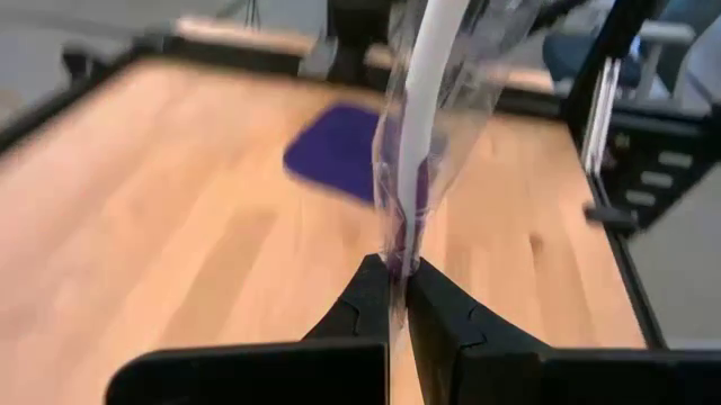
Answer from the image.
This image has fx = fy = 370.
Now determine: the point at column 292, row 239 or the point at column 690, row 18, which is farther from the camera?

point at column 690, row 18

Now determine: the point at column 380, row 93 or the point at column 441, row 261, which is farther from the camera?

point at column 380, row 93

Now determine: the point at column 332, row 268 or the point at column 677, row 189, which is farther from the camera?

point at column 677, row 189

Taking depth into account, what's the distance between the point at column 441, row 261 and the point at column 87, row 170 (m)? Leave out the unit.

0.424

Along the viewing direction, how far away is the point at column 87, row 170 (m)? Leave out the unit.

0.429

